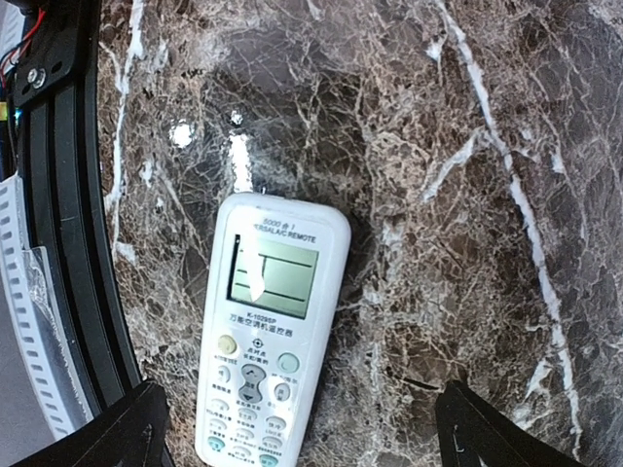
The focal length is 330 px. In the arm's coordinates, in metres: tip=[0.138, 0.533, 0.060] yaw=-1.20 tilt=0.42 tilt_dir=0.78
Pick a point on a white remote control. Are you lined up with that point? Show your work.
White remote control: pixel (279, 250)
Going straight down, the gripper lands at: (315, 370)
Gap right in the picture ~ -0.012 m
Gap up in the picture ~ 0.046 m
Picture right, in the arm's axes = (cos(yaw), sin(yaw)) = (cos(-1.20), sin(-1.20)) = (0.362, -0.932)
Picture up, in the arm's axes = (-sin(yaw), cos(yaw)) = (0.932, 0.362)
Move = gap right * picture right + gap up * picture up = -0.012 * (0.362, -0.932) + 0.046 * (0.932, 0.362) = (0.039, 0.028) m
New position = tip + move = (0.138, 0.533) + (0.039, 0.028) = (0.177, 0.561) m
Length of the move = sqrt(0.039**2 + 0.028**2) = 0.048 m
Lined up (within 0.02 m)? 0.048 >= 0.02, so no
